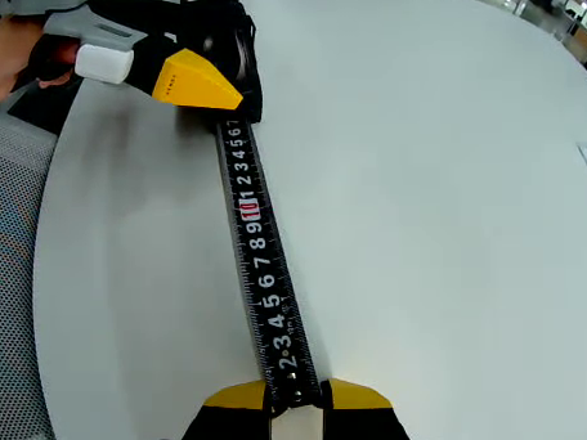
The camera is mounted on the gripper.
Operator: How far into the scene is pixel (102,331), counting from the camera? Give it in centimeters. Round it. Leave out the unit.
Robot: 13
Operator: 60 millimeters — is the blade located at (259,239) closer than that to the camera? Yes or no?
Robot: No
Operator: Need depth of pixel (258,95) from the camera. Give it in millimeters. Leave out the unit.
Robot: 165
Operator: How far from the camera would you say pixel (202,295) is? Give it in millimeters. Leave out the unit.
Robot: 139
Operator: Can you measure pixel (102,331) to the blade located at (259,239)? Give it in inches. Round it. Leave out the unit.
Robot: 5
